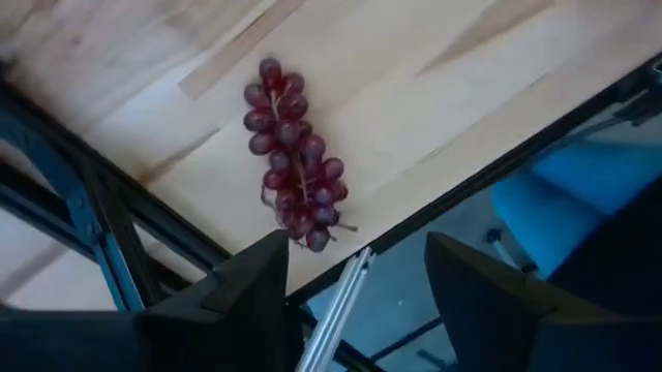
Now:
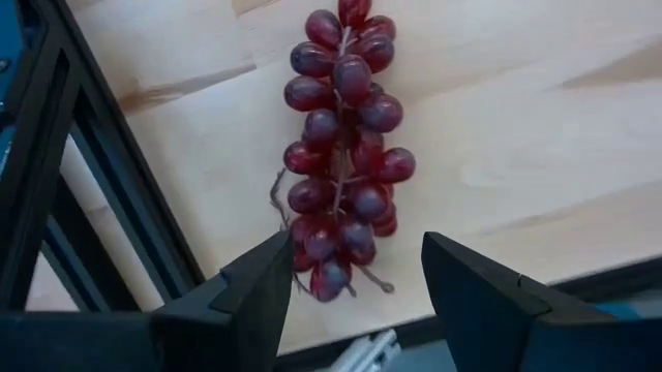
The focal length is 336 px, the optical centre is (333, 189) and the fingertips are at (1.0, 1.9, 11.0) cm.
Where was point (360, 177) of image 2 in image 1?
[314, 178]
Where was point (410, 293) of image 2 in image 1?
[369, 224]
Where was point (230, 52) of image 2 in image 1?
[198, 123]
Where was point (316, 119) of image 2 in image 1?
[275, 159]
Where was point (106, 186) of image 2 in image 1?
[155, 233]
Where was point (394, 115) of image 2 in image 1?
[320, 147]
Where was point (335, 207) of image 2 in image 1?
[305, 199]
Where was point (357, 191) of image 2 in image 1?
[315, 190]
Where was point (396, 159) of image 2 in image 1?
[332, 166]
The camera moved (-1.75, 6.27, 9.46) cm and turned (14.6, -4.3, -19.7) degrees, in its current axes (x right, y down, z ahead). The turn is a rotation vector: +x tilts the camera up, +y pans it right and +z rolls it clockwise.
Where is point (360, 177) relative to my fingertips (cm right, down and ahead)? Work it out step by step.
Same point in image 1: (314, 178)
Lens distortion: small
Corrected for the turn = (314, 178) rotated by (-14.6, 4.3, 19.7) degrees = (329, 262)
Shift in y = 262 - 177 = 85 px
Pixels from centre = 262 - 189 = 73 px
Depth = (focal length * move down - pixels from centre * move ahead) / shift = (336 * 6.27 - 73 * 9.46) / 85 = (2106.72 - 690.58) / 85 = 1416.14 / 85 = 16.7 cm
Right of the camera = (x - centre x) * depth / focal length = (360 - 333) * 16.7 / 336 = 1.3 cm
Down from the camera = (y - centre y) * depth / focal length = (177 - 189) * 16.7 / 336 = -0.6 cm
Offset = (right, down, depth) - fingertips = (1.3, -0.6, 16.7) - (1.0, 1.9, 11.0) = (0.3, -2.5, 5.7) cm
Between the fingers? no
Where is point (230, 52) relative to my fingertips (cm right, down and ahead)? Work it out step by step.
Same point in image 1: (198, 123)
Lens distortion: small
Corrected for the turn = (198, 123) rotated by (-14.6, 4.3, 19.7) degrees = (244, 173)
Shift in y = 173 - 52 = 121 px
Pixels from centre = 173 - 189 = -16 px
Depth = (focal length * move down - pixels from centre * move ahead) / shift = (336 * 6.27 - (-16) * 9.46) / 121 = (2106.72 - (-151.36)) / 121 = 2258.08 / 121 = 18.7 cm
Right of the camera = (x - centre x) * depth / focal length = (230 - 333) * 18.7 / 336 = -5.7 cm
Down from the camera = (y - centre y) * depth / focal length = (52 - 189) * 18.7 / 336 = -7.6 cm
Offset = (right, down, depth) - fingertips = (-5.7, -7.6, 18.7) - (1.0, 1.9, 11.0) = (-6.7, -9.5, 7.7) cm
Between the fingers? no
